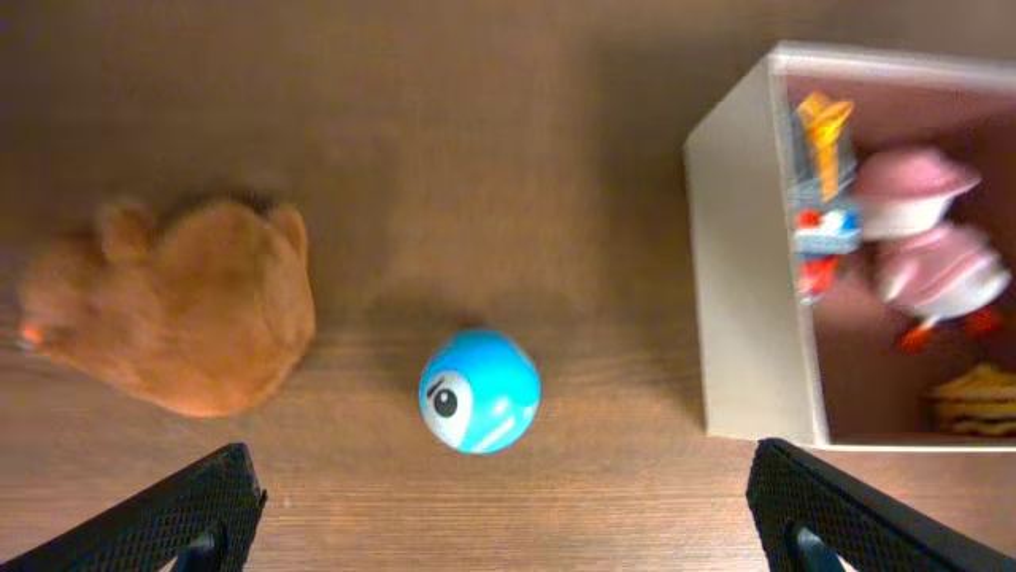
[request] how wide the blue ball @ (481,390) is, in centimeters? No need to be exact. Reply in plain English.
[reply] The blue ball @ (481,390) has a width of 6 cm.
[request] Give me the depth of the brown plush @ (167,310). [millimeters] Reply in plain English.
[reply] The brown plush @ (167,310) lies at roughly 198 mm from the camera.
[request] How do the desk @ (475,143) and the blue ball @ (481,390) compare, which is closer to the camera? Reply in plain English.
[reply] Comparing the desk @ (475,143) and the blue ball @ (481,390), the smaller distance from the camera belongs to the blue ball.
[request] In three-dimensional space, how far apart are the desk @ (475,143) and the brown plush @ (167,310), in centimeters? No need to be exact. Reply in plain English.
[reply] The segment joining the desk @ (475,143) and the brown plush @ (167,310) has a length of 19 cm.
